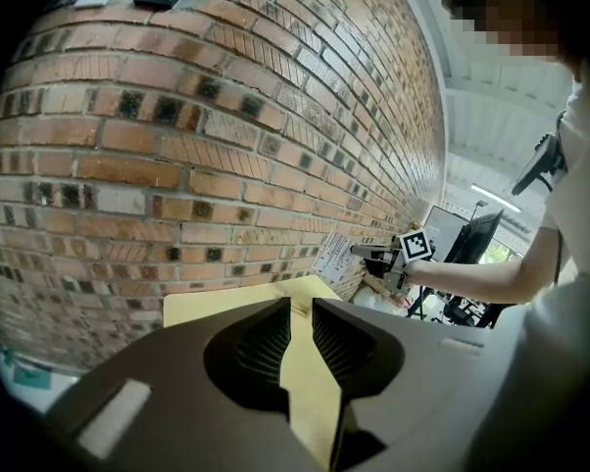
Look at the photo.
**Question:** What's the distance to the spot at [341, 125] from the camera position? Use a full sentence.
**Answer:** In this image, the depth of the spot at [341, 125] is roughly 37.2 cm.

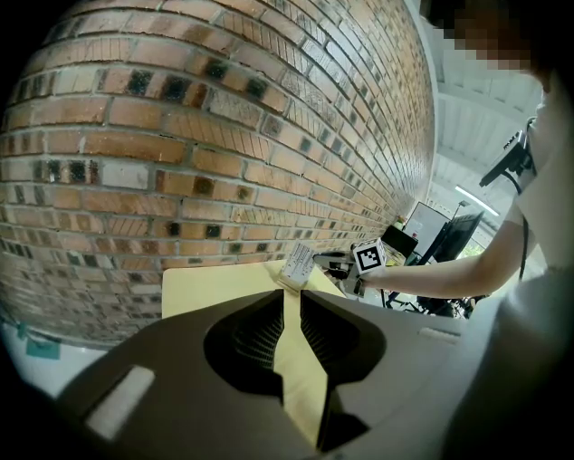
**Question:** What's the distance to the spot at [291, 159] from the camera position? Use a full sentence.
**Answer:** In this image, the depth of the spot at [291, 159] is roughly 35.2 cm.

